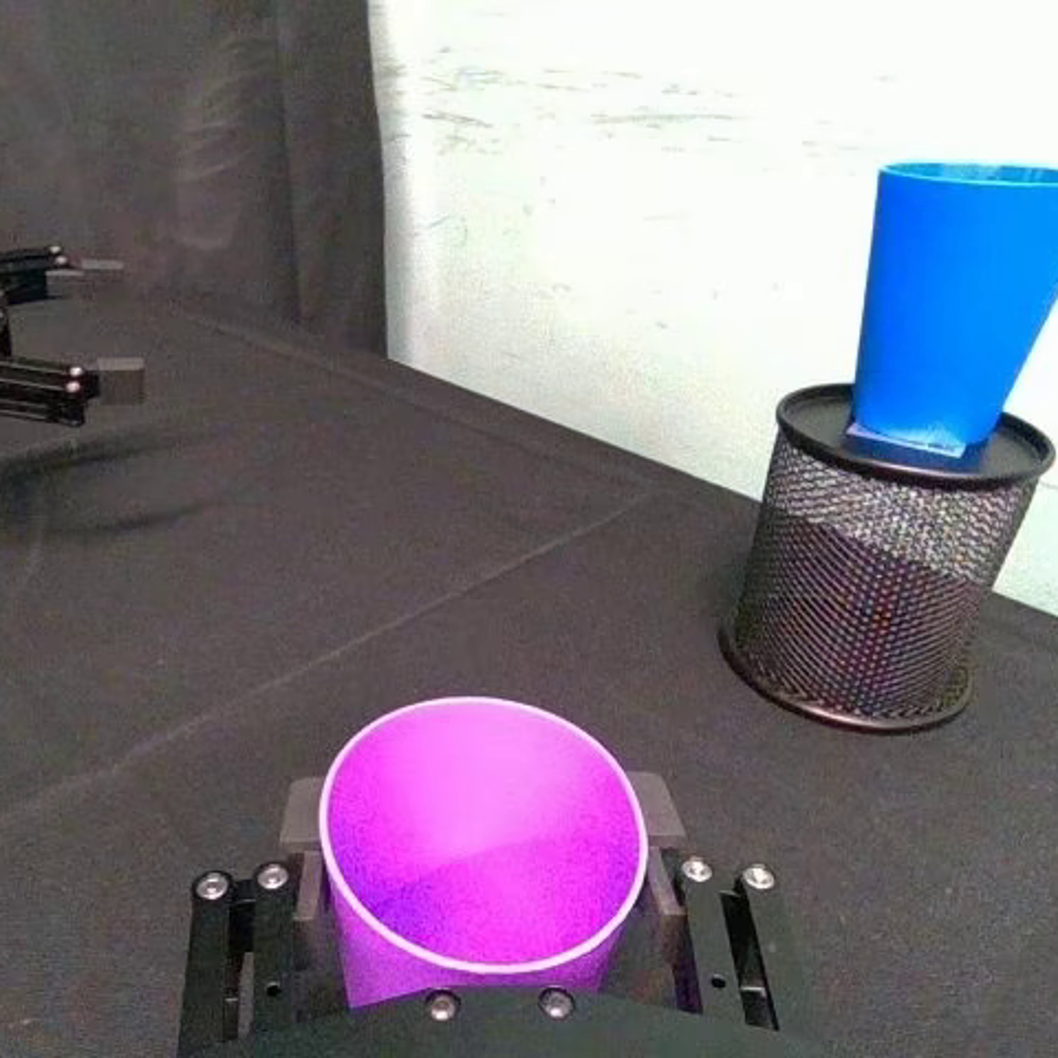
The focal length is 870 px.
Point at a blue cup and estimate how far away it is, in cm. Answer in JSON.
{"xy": [975, 247], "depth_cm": 24.9}
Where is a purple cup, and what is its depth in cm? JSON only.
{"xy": [486, 843], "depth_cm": 17.2}
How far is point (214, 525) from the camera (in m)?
0.432
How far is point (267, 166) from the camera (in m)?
0.853
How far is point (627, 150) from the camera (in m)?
0.766
